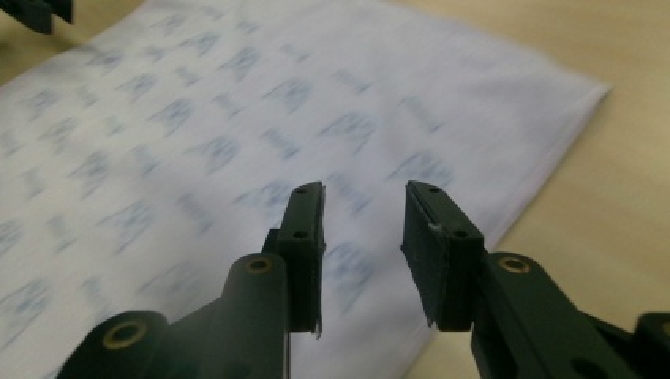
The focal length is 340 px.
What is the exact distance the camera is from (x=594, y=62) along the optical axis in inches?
7.67

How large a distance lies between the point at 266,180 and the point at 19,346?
138 mm

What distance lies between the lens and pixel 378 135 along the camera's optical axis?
19.1 cm

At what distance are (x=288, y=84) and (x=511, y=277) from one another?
0.635 ft

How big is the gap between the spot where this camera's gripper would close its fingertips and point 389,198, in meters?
0.060

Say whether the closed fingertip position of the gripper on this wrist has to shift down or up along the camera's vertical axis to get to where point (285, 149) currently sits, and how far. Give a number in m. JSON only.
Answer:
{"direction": "up", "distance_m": 0.032}

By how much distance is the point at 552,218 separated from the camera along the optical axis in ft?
0.498

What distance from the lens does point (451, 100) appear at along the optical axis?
19.7cm

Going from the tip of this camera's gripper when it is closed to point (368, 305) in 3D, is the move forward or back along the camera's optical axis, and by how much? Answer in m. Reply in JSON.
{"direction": "forward", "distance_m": 0.032}

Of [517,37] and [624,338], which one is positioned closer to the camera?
[624,338]

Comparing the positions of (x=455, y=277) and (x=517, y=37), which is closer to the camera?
(x=455, y=277)

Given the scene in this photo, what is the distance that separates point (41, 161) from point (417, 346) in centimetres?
25.6

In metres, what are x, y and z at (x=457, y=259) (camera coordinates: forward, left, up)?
(0.074, -0.027, -0.015)

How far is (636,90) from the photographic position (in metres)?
0.180

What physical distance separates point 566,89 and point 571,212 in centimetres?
7.8

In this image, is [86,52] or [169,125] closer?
[169,125]

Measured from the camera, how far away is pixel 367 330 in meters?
0.139

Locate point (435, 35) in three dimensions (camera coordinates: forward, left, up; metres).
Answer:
(0.229, -0.068, 0.104)

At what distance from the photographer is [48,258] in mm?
185

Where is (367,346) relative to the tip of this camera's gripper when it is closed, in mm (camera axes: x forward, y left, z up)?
(24, -4, -54)

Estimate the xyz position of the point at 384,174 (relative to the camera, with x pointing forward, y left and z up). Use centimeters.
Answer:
(17.7, -2.6, 0.8)

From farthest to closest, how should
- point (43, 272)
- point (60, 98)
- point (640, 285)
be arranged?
point (60, 98), point (43, 272), point (640, 285)

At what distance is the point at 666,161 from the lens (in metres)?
0.157

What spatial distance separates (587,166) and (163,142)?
236 mm

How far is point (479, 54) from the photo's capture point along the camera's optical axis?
0.213 meters

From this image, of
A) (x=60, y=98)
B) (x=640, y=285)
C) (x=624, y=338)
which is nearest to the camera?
(x=624, y=338)

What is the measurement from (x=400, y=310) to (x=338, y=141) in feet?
0.317
